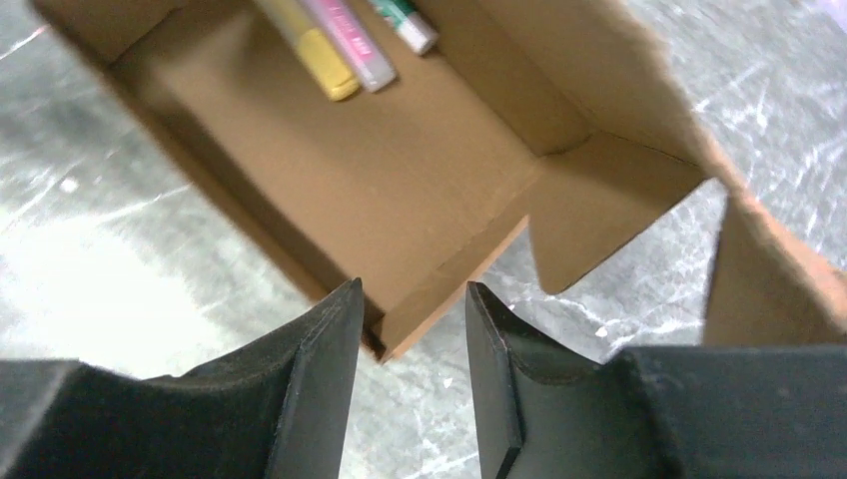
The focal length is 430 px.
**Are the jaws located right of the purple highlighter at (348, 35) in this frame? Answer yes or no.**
yes

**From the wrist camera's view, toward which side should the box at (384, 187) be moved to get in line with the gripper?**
right

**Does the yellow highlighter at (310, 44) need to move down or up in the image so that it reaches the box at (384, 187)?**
down

